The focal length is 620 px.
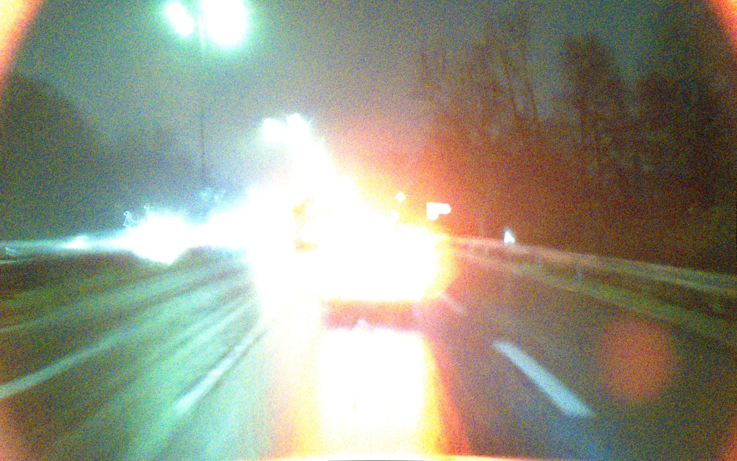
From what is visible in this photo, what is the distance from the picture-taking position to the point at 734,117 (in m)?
10.3

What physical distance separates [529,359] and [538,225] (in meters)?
26.6

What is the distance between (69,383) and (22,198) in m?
43.2

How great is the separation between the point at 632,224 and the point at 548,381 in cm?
1659

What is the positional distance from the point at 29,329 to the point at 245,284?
7.08 metres

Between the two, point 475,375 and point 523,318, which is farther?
point 523,318

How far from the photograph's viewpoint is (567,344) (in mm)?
8154

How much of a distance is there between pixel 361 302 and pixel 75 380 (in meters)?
4.57

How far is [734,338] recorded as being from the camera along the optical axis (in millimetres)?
8547

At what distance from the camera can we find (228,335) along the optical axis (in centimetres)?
839

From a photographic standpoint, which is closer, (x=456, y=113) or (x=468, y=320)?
(x=468, y=320)

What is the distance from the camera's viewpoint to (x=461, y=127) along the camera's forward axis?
32.5 metres

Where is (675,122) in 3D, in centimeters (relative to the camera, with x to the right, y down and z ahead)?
(1648, -542, 3388)

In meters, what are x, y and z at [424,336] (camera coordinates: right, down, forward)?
(0.70, 1.47, 8.72)

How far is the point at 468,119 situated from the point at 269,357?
29896mm

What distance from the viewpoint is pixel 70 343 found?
7677 mm

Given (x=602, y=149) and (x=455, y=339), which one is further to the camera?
(x=602, y=149)

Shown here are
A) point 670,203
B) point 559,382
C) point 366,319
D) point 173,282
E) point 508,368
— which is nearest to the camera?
point 559,382

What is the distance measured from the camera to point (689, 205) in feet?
68.4

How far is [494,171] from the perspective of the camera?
112ft

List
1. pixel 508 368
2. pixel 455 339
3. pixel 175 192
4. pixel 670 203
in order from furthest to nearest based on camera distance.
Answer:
pixel 175 192 → pixel 670 203 → pixel 455 339 → pixel 508 368

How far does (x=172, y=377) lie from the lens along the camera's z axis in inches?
242

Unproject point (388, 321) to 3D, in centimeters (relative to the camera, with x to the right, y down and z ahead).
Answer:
(22, 142, 976)
